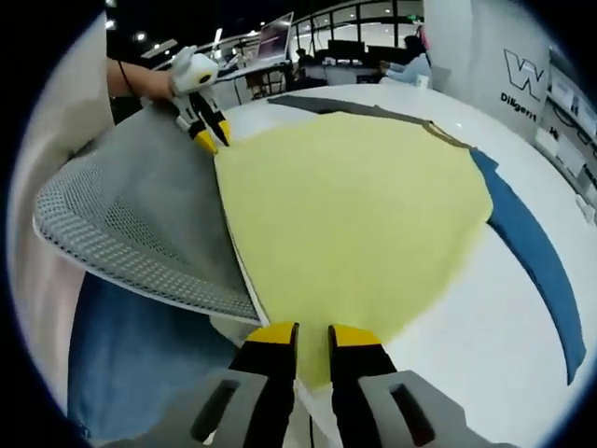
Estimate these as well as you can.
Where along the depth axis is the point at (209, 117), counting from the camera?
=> 11.2 inches
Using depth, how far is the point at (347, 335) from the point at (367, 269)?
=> 2.6 inches
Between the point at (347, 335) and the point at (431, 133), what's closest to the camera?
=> The point at (347, 335)
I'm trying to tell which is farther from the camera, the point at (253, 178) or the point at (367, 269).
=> The point at (253, 178)
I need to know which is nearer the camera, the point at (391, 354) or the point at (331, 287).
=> The point at (391, 354)
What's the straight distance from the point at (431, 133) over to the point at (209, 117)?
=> 16.6 inches
